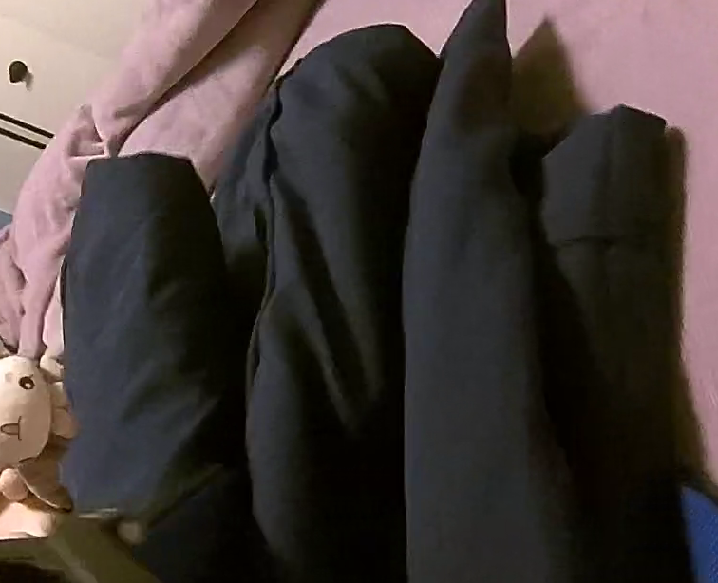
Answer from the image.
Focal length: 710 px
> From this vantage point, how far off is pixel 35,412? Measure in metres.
0.923 m
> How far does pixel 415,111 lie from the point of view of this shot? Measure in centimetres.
20.5 cm
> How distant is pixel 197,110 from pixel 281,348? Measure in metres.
0.575 m
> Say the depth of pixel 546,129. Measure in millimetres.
231 mm
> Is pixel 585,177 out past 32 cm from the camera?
nope
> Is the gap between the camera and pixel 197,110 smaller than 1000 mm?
yep
